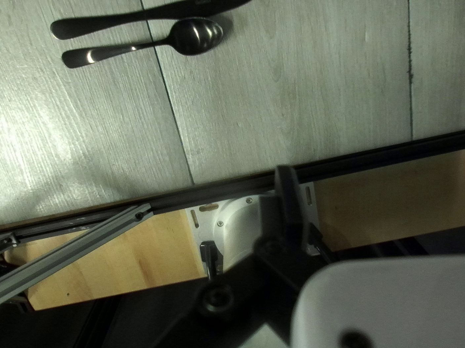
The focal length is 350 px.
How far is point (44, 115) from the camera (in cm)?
45.3
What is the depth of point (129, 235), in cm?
52.8
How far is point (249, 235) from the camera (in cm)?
41.4
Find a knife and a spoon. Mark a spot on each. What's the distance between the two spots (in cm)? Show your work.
Knife: at (67, 27), depth: about 41.1 cm
Spoon: at (195, 36), depth: about 40.1 cm
Offset across the image: about 15.1 cm
Depth offset = 41.1 - 40.1 = 1.0 cm
Distance = sqrt(offset across the image^2 + depth offset^2) = sqrt(15.1^2 + 1.0^2) = 15.1 cm
